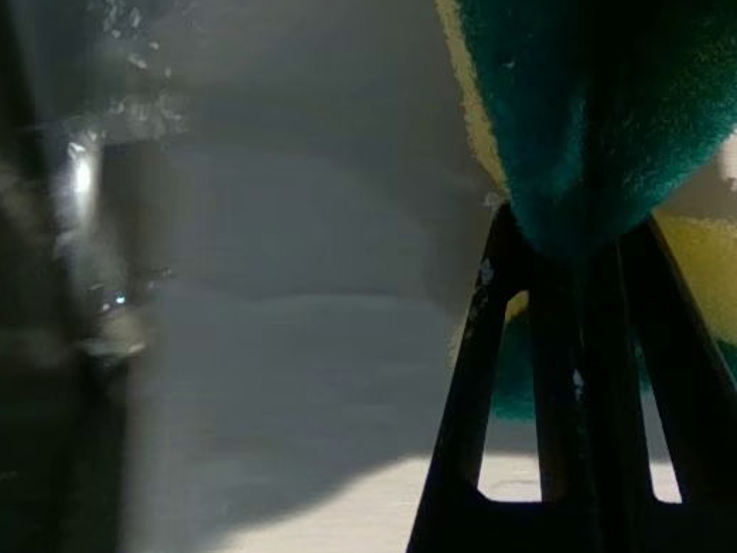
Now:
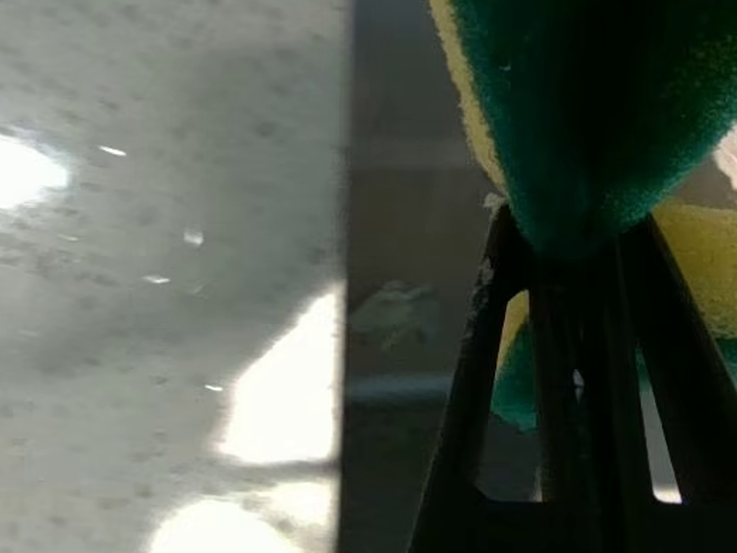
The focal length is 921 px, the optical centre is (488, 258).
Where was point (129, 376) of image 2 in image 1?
out of view
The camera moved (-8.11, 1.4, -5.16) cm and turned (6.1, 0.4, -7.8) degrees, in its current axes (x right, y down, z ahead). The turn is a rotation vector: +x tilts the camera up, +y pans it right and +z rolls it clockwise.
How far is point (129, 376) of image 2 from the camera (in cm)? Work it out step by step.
Match in image 1: out of view, so can't triangulate
Estimated depth ~ 21.1 cm
